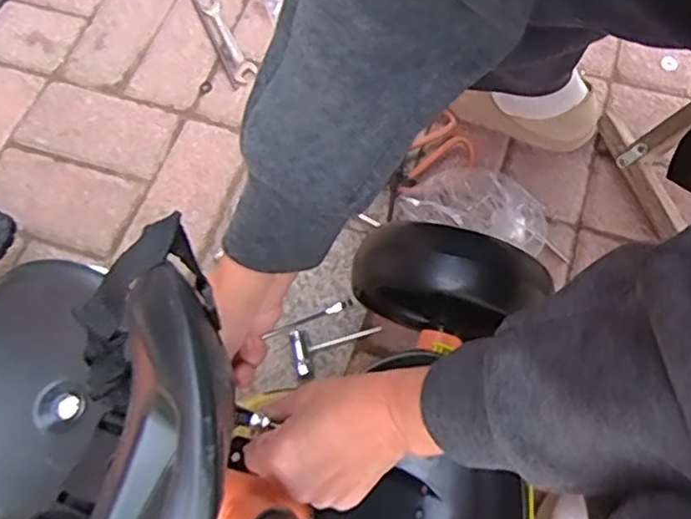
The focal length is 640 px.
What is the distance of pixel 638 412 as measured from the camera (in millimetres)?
275

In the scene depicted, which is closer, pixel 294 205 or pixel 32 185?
pixel 294 205

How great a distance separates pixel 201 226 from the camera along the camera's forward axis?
0.77 metres

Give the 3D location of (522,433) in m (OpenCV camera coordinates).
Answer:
(0.093, 0.087, 0.338)

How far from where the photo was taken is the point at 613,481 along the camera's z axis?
318 millimetres

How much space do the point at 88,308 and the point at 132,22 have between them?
0.69 meters

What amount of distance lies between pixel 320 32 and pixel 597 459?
26.0 centimetres

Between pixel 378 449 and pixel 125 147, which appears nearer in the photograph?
pixel 378 449

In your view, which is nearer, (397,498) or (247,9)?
(397,498)

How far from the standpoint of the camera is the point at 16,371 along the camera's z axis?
416mm

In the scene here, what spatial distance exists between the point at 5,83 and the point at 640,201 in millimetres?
790

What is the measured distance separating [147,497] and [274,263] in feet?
0.58

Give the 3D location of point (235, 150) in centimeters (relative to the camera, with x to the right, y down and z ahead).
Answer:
(-13.0, -13.8, 80.2)

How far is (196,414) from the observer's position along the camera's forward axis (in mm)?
231

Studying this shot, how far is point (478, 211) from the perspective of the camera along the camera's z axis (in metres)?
0.71

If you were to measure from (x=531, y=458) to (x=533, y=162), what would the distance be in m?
0.47

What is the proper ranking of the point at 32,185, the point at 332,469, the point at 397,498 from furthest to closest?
the point at 32,185 → the point at 397,498 → the point at 332,469

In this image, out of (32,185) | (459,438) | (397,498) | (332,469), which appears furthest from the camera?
(32,185)

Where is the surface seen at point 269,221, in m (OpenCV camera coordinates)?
(-0.042, -0.024, 0.392)

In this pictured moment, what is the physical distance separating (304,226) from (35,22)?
2.264 feet

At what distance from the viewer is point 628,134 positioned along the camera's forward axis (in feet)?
2.27

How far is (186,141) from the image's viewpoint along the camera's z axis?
2.640ft

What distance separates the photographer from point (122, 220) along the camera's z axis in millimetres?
781
